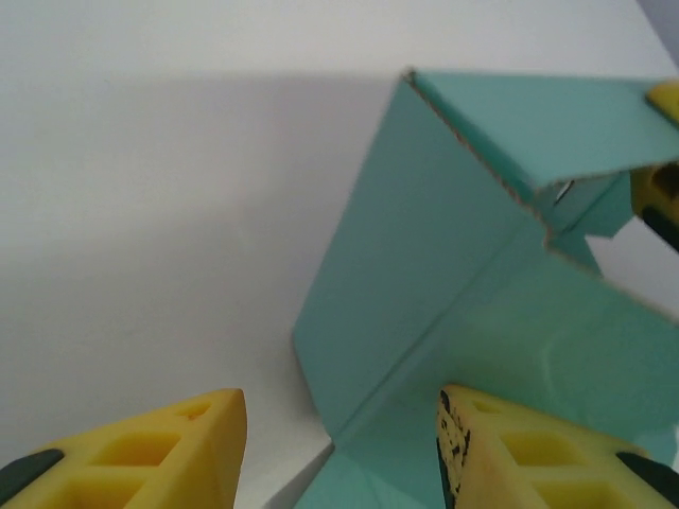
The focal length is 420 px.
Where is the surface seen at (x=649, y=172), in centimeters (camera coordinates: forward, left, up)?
(15.0, -11.4, 3.0)

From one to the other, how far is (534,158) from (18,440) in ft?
0.454

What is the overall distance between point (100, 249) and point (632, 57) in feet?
1.831

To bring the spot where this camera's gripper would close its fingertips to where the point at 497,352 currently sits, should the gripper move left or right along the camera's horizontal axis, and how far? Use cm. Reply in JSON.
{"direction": "right", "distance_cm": 2.8}

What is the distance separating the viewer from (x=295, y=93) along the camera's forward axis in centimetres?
19.7

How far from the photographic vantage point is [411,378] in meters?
0.091

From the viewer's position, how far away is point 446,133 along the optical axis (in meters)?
0.070

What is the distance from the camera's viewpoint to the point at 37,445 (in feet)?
0.360

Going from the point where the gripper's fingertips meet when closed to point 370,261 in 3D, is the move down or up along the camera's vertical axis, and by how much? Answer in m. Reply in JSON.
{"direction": "up", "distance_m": 0.033}

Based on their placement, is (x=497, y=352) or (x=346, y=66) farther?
(x=346, y=66)

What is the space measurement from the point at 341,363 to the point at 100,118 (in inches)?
4.75

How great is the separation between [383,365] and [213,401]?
3.9 cm

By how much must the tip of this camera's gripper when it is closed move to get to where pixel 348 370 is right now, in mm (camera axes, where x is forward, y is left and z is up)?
(21, -1, 3)

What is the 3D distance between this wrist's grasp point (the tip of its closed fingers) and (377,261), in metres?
0.034

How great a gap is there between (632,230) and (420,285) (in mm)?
315

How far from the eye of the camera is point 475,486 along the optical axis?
0.218 ft

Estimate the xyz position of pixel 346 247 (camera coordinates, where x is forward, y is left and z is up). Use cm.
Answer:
(10.4, -0.3, 0.2)

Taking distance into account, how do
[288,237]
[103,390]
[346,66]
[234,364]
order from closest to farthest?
[103,390]
[234,364]
[288,237]
[346,66]

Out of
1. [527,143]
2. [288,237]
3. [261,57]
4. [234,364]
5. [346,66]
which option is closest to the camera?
[527,143]

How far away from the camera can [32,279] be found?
12.1 centimetres

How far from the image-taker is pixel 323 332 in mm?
125

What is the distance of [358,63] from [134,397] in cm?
19.3

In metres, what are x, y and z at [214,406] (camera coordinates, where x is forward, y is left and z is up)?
(0.080, 0.023, -0.029)

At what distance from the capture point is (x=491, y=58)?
300mm

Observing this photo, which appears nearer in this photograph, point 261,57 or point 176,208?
point 176,208

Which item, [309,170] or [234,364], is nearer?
[234,364]

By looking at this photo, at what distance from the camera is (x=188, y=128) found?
16.3 centimetres
